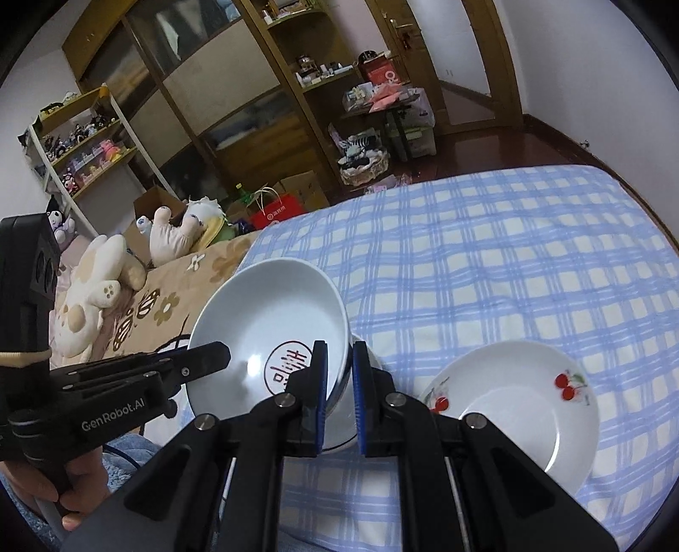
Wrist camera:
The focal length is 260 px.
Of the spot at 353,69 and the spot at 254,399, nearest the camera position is the spot at 254,399.
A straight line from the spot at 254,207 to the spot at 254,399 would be 117.7 cm long.
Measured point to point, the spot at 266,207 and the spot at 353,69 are 92.4 cm apart.
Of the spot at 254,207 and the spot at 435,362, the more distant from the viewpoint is the spot at 254,207.
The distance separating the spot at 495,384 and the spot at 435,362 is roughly 7.3 cm.
